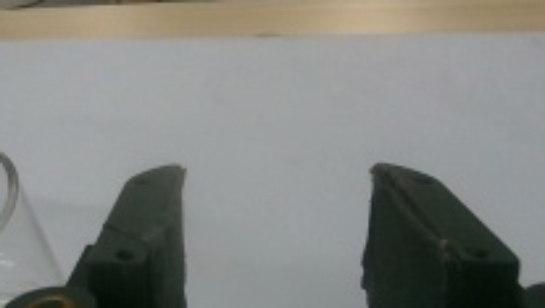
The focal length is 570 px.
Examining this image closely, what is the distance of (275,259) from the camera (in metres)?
0.240

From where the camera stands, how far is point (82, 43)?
0.415 m

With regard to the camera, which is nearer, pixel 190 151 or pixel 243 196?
pixel 243 196

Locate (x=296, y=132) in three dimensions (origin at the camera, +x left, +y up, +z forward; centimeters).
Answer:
(-1.2, 1.1, 30.4)

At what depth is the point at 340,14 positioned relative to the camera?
0.440 m

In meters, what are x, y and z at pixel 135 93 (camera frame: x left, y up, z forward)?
(0.086, 0.038, 0.354)

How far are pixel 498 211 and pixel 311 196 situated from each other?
0.260ft

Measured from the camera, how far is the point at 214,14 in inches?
18.37

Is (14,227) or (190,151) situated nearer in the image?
(14,227)

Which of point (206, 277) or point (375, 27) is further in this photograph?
point (375, 27)

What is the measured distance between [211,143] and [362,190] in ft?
0.282

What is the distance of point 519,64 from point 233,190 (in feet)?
0.584

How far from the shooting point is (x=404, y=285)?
0.279 feet

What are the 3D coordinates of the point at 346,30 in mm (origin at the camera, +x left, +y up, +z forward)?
(-52, 88, 420)

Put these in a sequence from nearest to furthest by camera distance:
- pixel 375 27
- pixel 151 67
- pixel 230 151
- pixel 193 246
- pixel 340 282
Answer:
pixel 340 282 → pixel 193 246 → pixel 230 151 → pixel 151 67 → pixel 375 27

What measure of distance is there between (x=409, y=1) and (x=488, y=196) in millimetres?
231

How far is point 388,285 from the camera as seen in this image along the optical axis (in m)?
0.091

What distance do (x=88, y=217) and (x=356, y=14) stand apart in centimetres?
26.1

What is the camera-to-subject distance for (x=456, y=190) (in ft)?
0.849

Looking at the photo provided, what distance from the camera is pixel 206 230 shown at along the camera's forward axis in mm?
257

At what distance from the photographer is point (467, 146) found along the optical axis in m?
0.282

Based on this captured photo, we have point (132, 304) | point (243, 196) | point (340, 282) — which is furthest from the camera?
point (243, 196)

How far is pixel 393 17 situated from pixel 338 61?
0.321 ft
